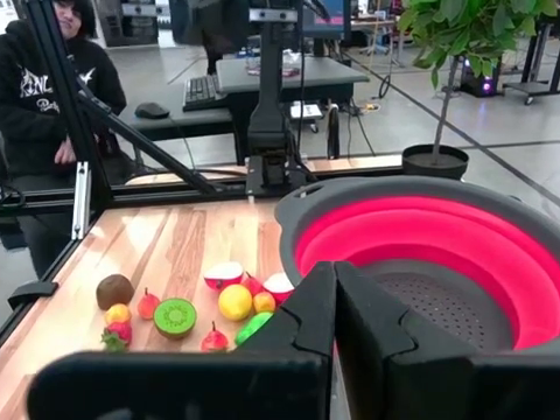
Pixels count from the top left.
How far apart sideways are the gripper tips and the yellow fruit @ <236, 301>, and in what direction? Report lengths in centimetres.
9.0 centimetres to the left

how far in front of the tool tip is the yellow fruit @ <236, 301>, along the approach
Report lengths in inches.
about 12.3 inches

